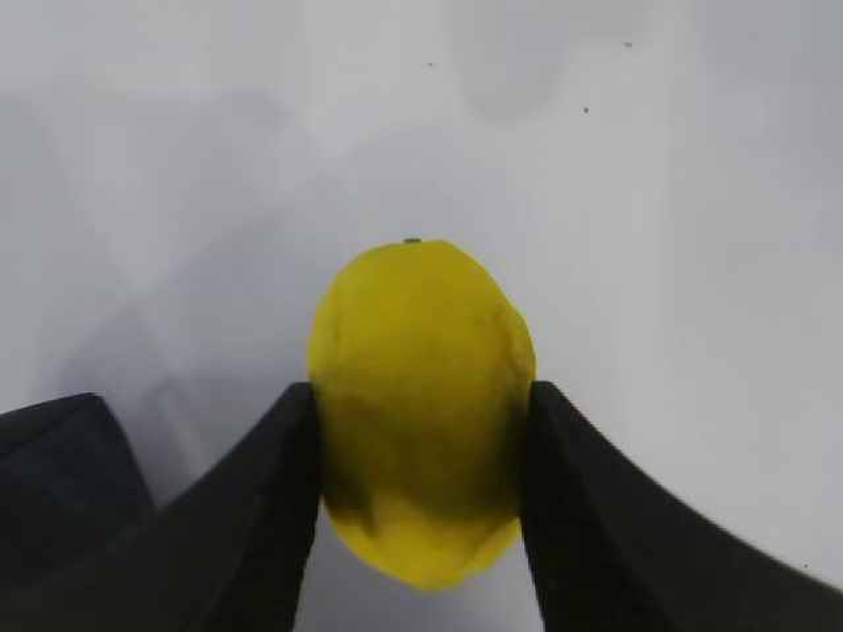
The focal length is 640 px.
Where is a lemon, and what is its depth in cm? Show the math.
Location: (423, 361)
Edge pixels: (422, 242), (422, 589)
Size in the image = 589 - 242 = 347 px
True size: about 6.0 cm
Depth = focal length * true size / size in the image = 640 * 6.0 / 347 = 11.1 cm
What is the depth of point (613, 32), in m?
0.292
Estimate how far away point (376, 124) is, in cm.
31.7
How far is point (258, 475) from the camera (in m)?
0.085
